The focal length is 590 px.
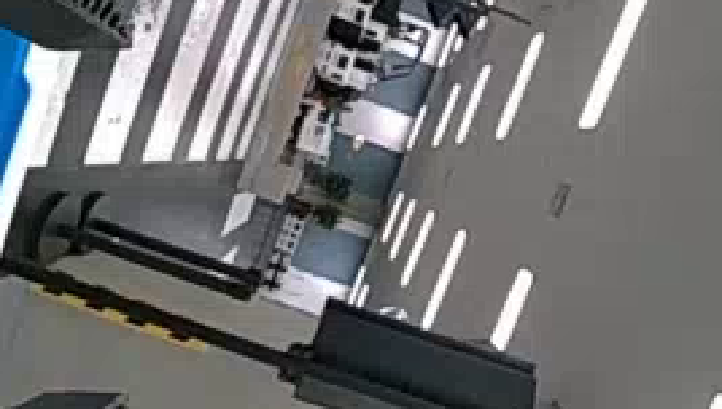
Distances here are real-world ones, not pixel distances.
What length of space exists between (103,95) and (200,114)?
5.125ft

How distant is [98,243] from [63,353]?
47.8cm

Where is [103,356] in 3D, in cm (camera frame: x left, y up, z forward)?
(106.8, -63.2, 236.8)

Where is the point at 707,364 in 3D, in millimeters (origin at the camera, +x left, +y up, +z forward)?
(-1361, -633, 2298)

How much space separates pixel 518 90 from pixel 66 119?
5.18 meters

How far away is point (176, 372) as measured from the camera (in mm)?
2383

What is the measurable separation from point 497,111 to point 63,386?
18.708 feet

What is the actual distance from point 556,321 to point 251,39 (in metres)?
3.11

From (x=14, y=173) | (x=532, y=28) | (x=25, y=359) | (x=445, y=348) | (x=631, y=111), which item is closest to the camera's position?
(x=14, y=173)

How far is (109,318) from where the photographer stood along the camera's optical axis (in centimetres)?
235.4

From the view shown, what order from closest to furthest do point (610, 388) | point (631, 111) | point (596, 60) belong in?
point (610, 388), point (631, 111), point (596, 60)

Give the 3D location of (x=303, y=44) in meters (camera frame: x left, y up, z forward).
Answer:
(0.666, 1.835, 6.706)

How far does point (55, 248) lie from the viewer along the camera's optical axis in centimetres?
239.5

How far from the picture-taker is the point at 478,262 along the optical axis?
18.417ft

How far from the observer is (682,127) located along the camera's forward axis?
308.3cm

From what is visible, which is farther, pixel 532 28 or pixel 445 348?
pixel 532 28

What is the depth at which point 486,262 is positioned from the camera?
5.38 meters

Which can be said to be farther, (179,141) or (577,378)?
(179,141)

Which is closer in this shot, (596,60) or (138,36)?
(138,36)

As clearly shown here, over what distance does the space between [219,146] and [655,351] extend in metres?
3.55

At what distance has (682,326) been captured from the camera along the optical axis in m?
2.53

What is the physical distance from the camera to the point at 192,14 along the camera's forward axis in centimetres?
316.7

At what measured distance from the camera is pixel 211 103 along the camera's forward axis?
4.16 m
